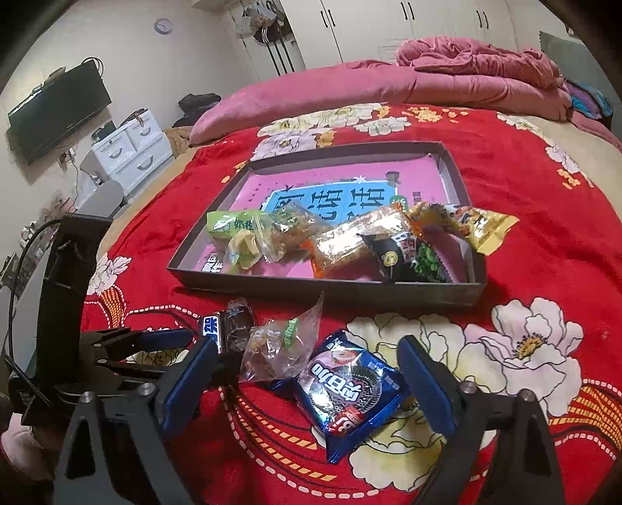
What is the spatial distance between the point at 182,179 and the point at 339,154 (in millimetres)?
394

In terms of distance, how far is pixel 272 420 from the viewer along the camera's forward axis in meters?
0.14

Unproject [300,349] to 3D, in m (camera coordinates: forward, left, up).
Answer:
(0.133, 0.004, -0.045)

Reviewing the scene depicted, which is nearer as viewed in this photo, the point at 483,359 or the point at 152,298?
the point at 483,359

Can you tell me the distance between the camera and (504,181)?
19.8cm

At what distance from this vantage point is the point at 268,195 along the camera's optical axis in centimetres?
32.3

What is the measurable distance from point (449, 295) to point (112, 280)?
1.524ft

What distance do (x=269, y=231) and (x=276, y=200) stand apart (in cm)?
10.4

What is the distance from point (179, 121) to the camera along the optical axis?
63.63 inches

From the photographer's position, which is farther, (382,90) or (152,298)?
(382,90)

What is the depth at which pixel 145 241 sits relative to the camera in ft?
1.21

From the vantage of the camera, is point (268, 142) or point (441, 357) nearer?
point (441, 357)

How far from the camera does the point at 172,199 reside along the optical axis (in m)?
0.43

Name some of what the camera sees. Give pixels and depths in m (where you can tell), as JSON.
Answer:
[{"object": "shallow dark box", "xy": [350, 289], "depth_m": 0.165}, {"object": "blue Oreo pack", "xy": [350, 392], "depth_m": 0.122}, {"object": "wall TV", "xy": [58, 109]}, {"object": "clear-wrapped pastry", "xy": [278, 346]}, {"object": "small dark wrapped snack", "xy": [237, 326], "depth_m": 0.178}, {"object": "rolled pink quilt", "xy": [428, 82]}]

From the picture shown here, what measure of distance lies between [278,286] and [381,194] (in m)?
0.16

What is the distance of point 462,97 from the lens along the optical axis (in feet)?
1.35

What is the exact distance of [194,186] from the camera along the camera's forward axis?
17.02 inches

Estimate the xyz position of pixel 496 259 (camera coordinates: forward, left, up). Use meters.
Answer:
(0.157, -0.160, 0.011)
